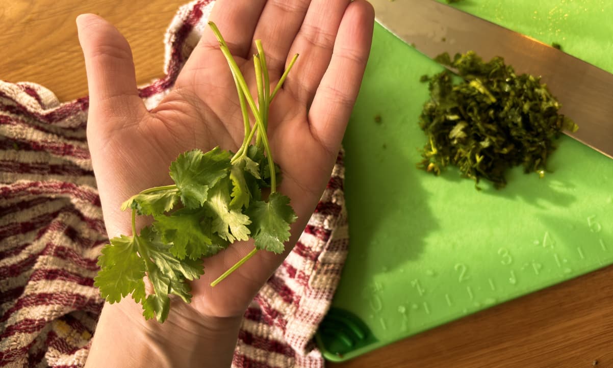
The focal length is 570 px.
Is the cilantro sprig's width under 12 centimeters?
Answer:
yes
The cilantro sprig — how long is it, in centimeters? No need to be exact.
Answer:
close to 12 centimeters
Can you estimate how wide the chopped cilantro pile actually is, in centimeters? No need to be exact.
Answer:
That'd be about 7 centimeters.
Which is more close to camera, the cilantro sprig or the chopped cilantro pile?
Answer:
Should be the cilantro sprig.
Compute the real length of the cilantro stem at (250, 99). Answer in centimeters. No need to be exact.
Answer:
Best guess, 8 centimeters.
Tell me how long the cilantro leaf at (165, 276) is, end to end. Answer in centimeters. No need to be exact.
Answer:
4 centimeters.
